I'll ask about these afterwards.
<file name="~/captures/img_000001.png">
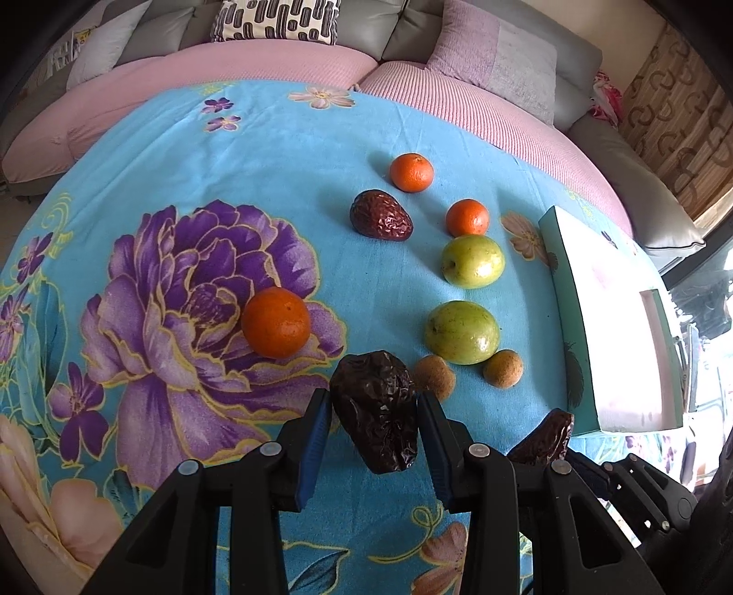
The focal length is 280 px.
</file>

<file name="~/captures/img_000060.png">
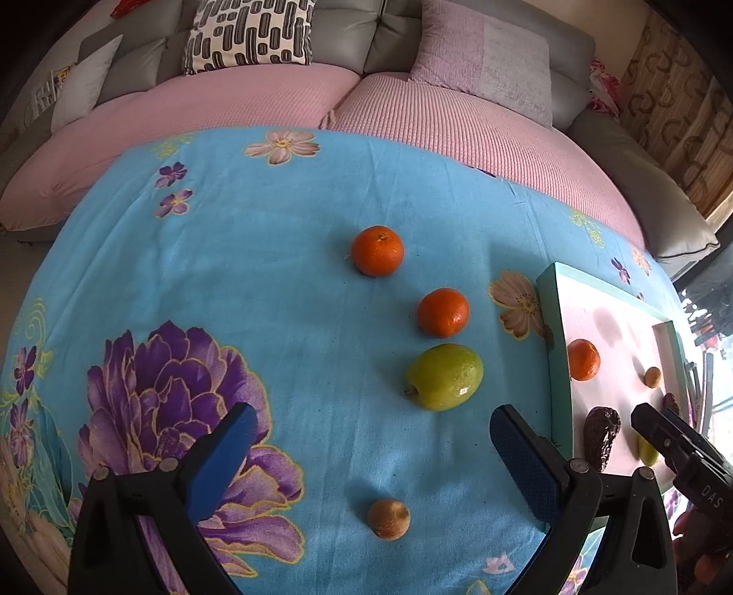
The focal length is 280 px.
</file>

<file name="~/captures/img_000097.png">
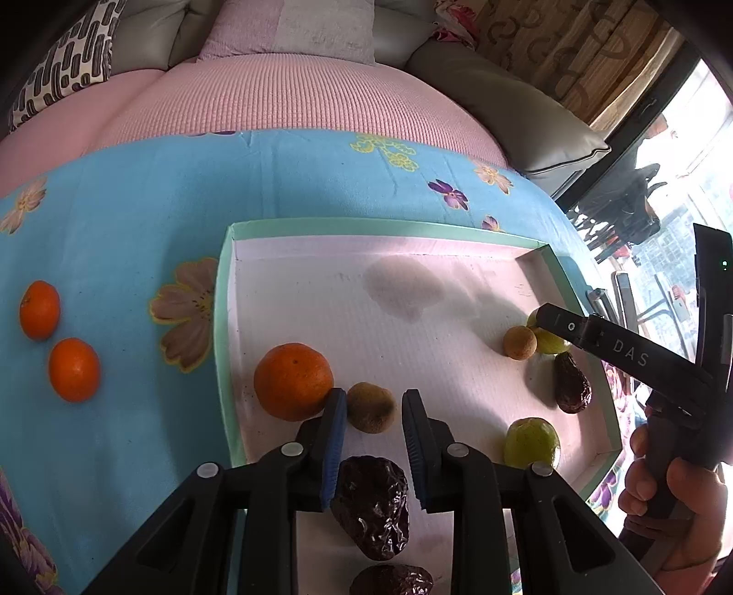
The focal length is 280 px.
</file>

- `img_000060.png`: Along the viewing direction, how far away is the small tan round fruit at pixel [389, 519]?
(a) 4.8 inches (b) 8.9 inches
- a
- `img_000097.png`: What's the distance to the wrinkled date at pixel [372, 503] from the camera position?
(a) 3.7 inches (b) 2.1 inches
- a
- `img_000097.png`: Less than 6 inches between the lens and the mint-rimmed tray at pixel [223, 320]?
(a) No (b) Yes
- b
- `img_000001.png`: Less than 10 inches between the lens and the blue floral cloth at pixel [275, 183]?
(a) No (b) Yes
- b
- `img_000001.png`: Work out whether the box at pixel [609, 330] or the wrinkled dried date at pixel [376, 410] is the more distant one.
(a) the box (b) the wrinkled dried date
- a
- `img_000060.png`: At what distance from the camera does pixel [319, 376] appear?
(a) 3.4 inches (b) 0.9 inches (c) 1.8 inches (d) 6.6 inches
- d
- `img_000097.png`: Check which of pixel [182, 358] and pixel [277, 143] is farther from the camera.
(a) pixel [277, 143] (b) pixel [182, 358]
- a
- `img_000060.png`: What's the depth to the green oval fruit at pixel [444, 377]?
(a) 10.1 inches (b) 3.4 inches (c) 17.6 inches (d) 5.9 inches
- d
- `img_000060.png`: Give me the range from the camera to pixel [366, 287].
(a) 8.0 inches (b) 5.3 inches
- a
